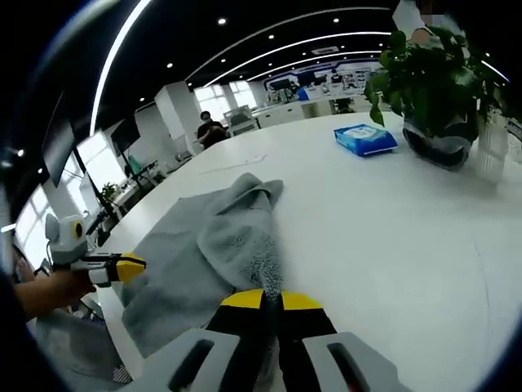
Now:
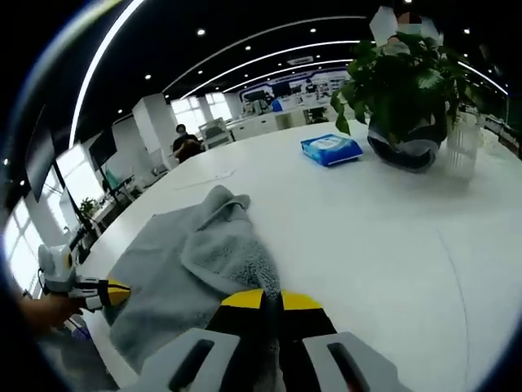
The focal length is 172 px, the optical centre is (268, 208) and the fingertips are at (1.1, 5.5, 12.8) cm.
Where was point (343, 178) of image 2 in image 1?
[377, 170]
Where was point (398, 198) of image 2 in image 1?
[430, 196]
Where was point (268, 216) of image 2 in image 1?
[296, 203]
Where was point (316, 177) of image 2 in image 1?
[349, 167]
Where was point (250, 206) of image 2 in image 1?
[283, 191]
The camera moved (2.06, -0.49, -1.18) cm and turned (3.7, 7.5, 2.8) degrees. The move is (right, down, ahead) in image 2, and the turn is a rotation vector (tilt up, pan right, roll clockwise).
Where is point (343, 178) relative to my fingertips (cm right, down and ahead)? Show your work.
Same point in image 1: (377, 170)
Lens distortion: too large to triangulate
Depth by eye ≈ 31.3 cm
Right of the camera ≈ 14.8 cm
Down from the camera ≈ -6.0 cm
From the fingertips = (right, down, depth) - fingertips = (14.8, -6.0, 31.3) - (1.1, 5.5, 12.8) = (13.7, -11.5, 18.5) cm
Between the fingers? no
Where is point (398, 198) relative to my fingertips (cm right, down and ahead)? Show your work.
Same point in image 1: (430, 196)
Lens distortion: too large to triangulate
Depth by eye ≈ 21.7 cm
Right of the camera ≈ 20.7 cm
Down from the camera ≈ -1.6 cm
From the fingertips = (right, down, depth) - fingertips = (20.7, -1.6, 21.7) - (1.1, 5.5, 12.8) = (19.6, -7.1, 8.9) cm
Between the fingers? no
